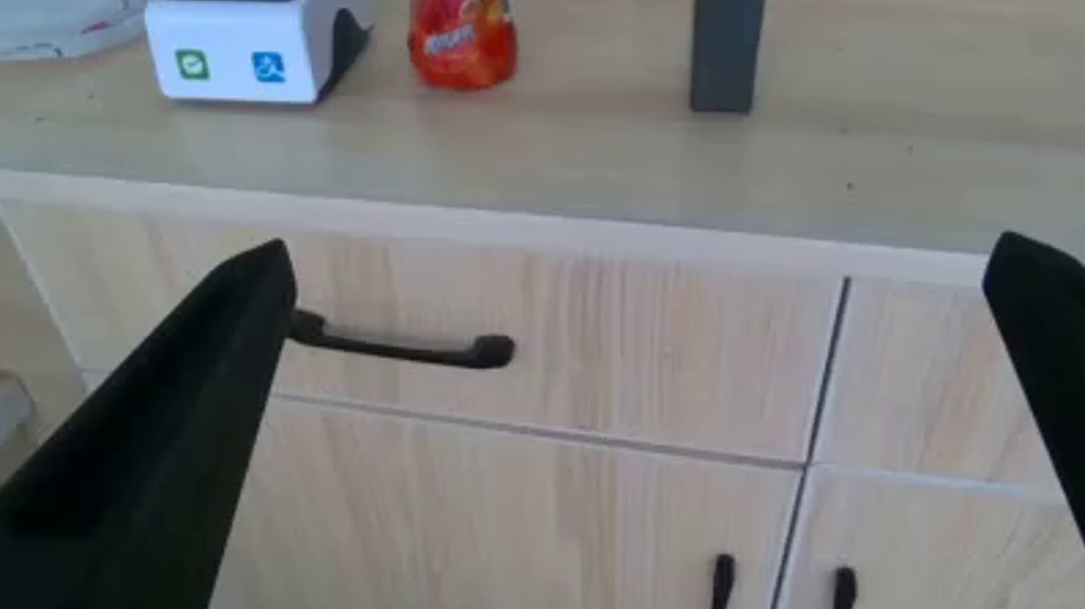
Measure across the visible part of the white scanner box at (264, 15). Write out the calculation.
Real span ≈ 13.3 cm
Edge pixels: (146, 15), (375, 15)
Span in the image = 375 - 146 = 229 px
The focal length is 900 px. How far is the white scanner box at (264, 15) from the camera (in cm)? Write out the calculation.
Distance from the camera = focal length × real span / span in the image = 900 × 13.3 / 229 = 52.3 cm
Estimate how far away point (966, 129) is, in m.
0.461
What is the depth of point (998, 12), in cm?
55.3
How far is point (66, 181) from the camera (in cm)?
46.9
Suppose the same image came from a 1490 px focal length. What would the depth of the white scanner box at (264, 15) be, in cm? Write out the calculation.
Distance from the camera = focal length × real span / span in the image = 1490 × 13.3 / 229 = 86.5 cm
